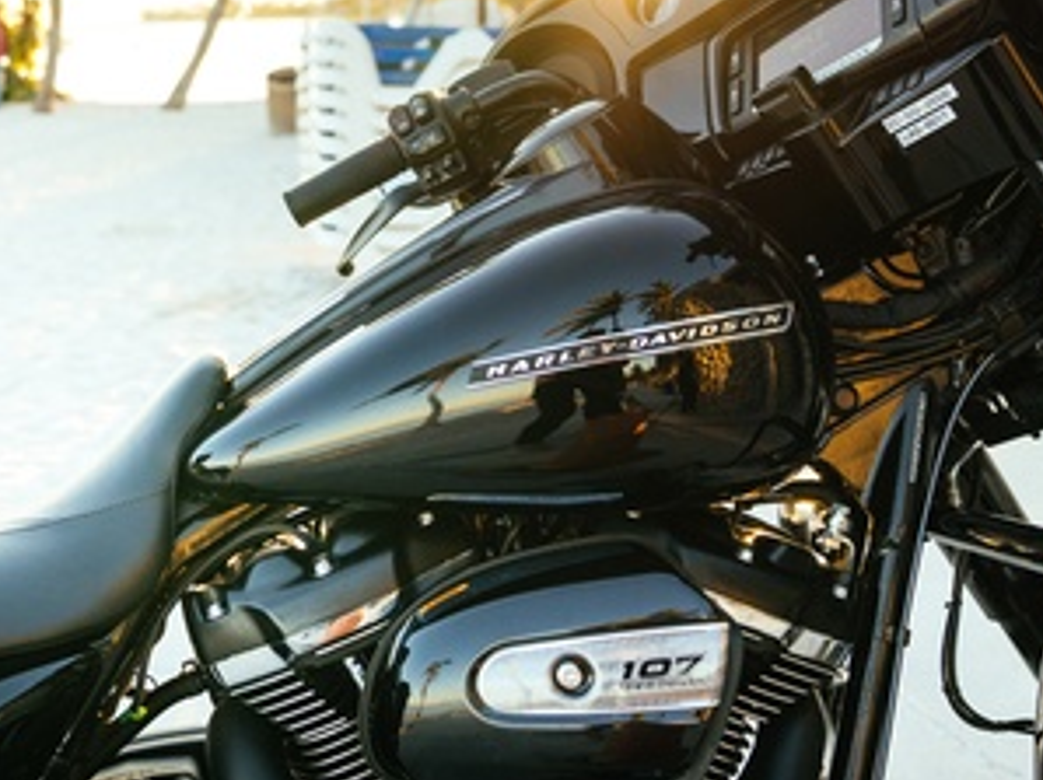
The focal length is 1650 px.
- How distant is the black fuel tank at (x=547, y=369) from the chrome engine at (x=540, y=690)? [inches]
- 10.1 inches
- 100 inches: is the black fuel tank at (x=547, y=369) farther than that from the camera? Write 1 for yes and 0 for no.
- 0
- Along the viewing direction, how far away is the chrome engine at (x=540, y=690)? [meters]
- 1.315 meters
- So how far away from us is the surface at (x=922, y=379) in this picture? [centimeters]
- 146.1 centimeters
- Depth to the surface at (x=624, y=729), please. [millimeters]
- 1313 millimeters
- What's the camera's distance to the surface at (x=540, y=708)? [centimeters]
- 131.4 centimeters
